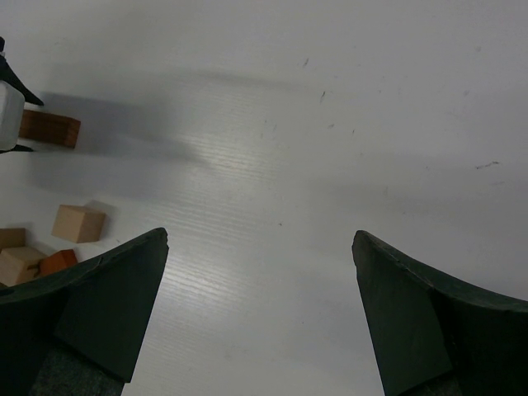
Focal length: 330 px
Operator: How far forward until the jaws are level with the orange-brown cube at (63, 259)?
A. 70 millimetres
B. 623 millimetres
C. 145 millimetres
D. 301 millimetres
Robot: A. 70 millimetres
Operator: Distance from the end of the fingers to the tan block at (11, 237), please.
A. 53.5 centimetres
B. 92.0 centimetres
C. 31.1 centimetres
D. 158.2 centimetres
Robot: C. 31.1 centimetres
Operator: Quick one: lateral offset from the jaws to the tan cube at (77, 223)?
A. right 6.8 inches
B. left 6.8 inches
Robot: B. left 6.8 inches
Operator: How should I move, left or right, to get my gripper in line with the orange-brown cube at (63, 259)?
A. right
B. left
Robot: B. left
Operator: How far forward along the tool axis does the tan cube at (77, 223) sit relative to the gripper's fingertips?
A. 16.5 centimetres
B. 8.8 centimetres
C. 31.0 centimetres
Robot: B. 8.8 centimetres
